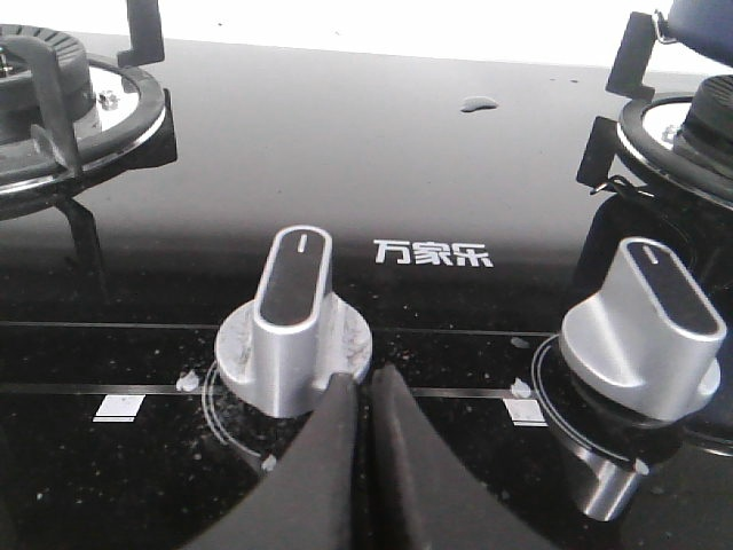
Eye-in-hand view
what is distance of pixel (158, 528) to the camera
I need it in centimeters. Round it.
roughly 14cm
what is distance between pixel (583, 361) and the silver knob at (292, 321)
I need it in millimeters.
roughly 82mm
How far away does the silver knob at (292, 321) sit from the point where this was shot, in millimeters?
roughly 137mm
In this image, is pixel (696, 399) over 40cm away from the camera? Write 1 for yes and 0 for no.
0
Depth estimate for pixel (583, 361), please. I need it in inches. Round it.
roughly 6in
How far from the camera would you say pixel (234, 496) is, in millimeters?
roughly 143mm
